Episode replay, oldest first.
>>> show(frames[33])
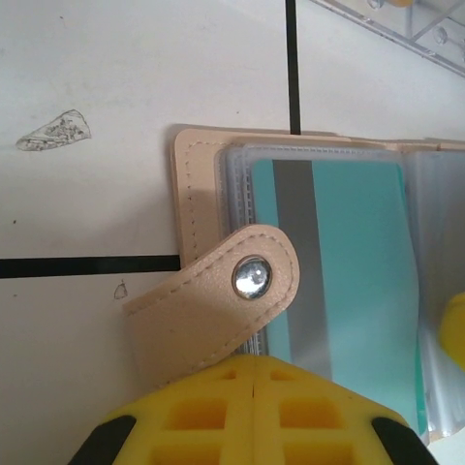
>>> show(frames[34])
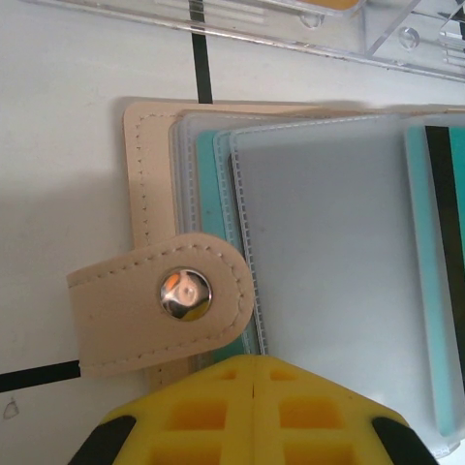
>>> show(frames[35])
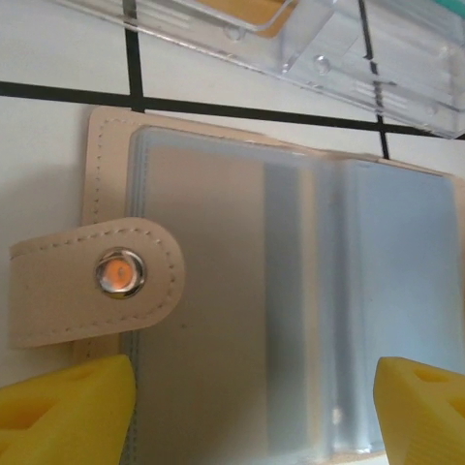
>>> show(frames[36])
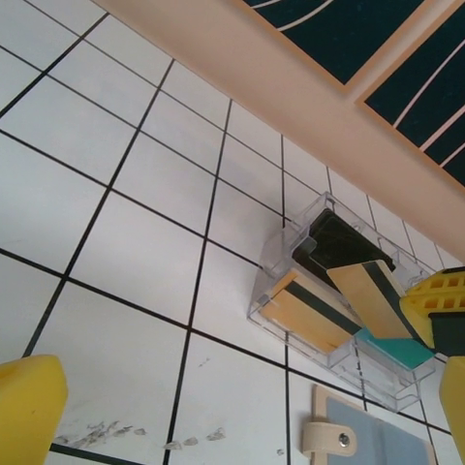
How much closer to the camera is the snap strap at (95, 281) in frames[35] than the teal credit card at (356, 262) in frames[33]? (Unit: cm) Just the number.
3.3
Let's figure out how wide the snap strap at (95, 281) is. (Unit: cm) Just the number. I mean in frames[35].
2.2
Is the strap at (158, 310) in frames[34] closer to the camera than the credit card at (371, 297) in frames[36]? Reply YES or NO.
YES
